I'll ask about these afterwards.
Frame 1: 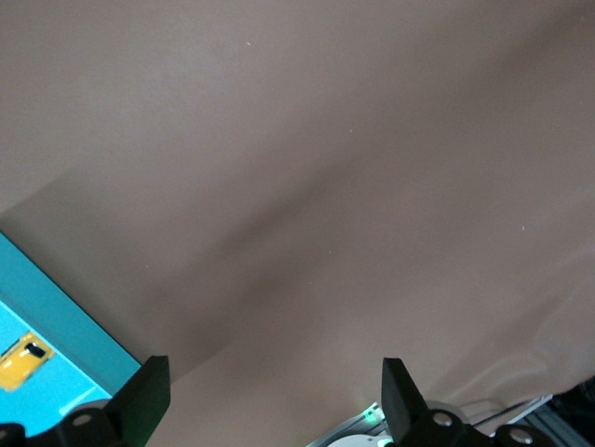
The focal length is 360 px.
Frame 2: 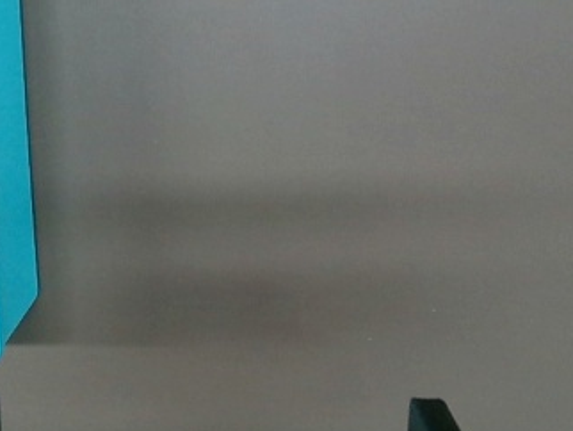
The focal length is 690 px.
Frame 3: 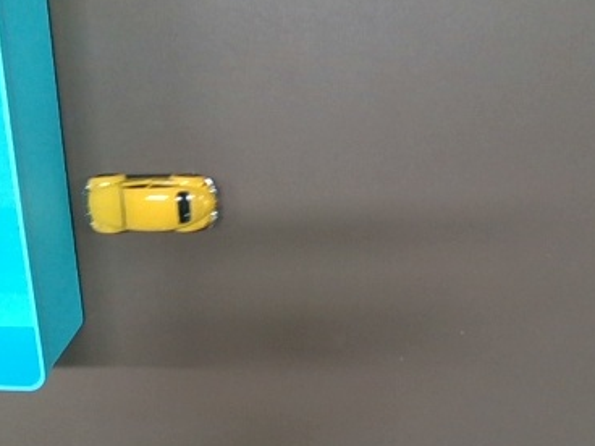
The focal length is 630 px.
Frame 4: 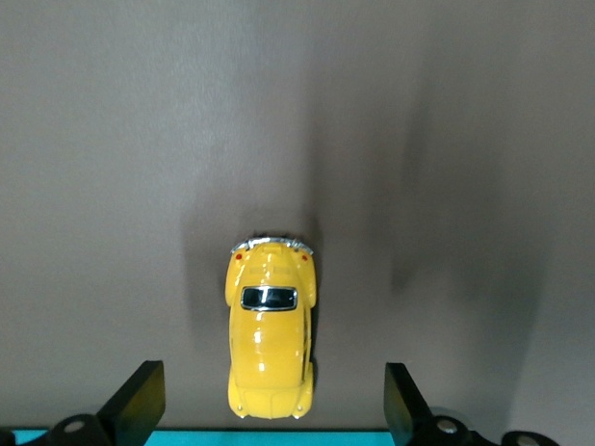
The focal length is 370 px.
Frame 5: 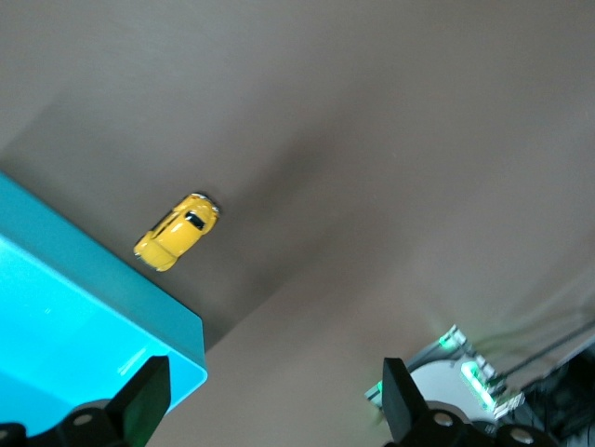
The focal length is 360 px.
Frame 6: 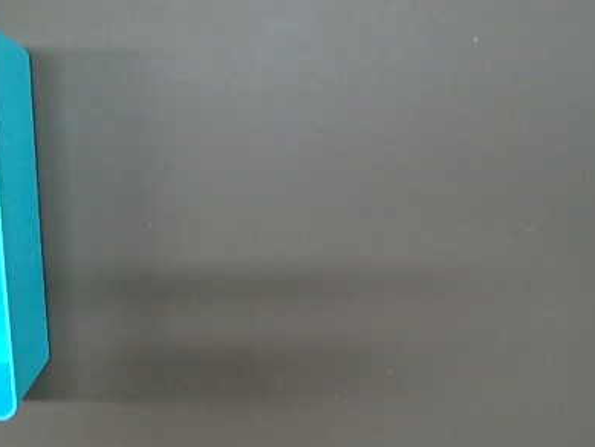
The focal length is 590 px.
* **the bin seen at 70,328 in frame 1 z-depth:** 451 mm
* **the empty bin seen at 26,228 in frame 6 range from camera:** 489 mm
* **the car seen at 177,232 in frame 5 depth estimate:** 408 mm
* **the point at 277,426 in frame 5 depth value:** 603 mm
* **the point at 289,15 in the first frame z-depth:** 451 mm
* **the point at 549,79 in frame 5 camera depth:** 460 mm
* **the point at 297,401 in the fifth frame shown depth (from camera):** 589 mm
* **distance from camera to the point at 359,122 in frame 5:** 431 mm
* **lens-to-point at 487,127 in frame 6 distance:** 542 mm
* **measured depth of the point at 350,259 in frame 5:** 503 mm
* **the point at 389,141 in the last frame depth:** 540 mm
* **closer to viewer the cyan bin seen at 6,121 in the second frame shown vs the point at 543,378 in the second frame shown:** the cyan bin seen at 6,121 in the second frame shown
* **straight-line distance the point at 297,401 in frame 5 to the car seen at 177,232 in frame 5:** 359 mm
